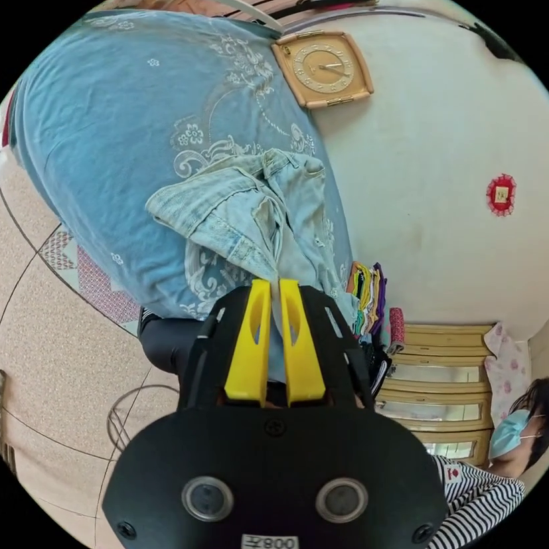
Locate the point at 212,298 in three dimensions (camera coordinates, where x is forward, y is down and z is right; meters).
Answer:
(0.293, 0.038, -0.102)

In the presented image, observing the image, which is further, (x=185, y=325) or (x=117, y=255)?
(x=185, y=325)

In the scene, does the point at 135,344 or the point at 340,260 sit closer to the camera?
the point at 135,344

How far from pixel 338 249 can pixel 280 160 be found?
2.390 feet

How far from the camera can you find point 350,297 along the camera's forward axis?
1035 millimetres

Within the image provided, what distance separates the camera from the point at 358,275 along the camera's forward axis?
1259 mm

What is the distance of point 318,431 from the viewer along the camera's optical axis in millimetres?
43

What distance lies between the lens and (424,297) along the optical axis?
1414mm

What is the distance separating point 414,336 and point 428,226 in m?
1.298

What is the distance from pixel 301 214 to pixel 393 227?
93.8 centimetres

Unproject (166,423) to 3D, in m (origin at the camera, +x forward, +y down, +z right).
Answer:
(0.042, 0.047, -0.035)

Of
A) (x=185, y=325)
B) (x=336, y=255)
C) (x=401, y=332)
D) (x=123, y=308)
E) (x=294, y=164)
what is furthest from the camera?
(x=401, y=332)

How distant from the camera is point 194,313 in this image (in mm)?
321

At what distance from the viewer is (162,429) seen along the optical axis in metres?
0.040

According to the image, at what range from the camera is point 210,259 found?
28.0 centimetres

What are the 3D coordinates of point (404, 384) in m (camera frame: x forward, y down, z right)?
(1.408, 1.082, 1.324)

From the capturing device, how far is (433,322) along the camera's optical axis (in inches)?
63.33

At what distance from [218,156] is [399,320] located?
173.4 centimetres

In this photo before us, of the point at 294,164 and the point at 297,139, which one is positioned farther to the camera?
the point at 297,139

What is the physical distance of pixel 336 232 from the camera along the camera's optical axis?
0.982 m

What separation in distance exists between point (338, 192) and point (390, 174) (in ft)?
1.085

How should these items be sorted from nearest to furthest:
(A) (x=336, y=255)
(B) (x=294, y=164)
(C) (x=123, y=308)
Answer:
(B) (x=294, y=164) → (C) (x=123, y=308) → (A) (x=336, y=255)

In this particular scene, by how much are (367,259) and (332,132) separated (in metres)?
0.956
